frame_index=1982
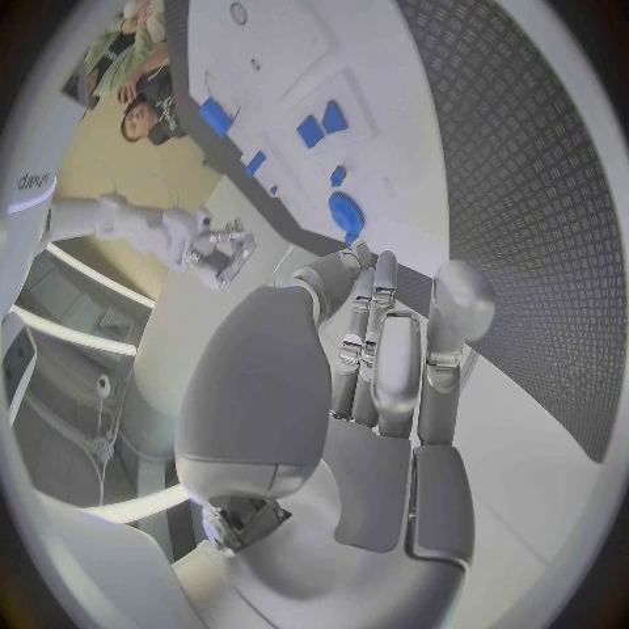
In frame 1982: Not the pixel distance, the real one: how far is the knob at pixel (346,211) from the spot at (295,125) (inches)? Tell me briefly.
Around 4.4 inches.
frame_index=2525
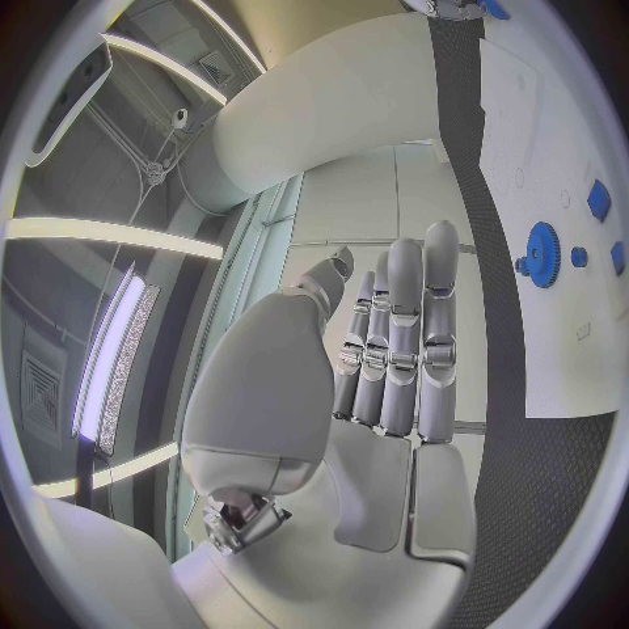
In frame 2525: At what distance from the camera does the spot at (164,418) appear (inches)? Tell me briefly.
It's 58.2 inches away.
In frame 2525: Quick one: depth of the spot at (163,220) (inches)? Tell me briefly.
The depth is 55.6 inches.
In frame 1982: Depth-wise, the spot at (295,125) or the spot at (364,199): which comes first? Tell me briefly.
The spot at (295,125) is nearer the lens.
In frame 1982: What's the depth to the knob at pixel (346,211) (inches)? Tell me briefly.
That's 8.9 inches.
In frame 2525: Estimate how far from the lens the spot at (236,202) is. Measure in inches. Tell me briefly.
It's roughly 60.8 inches from the lens.
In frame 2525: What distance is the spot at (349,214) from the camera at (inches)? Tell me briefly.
About 54.0 inches from the camera.
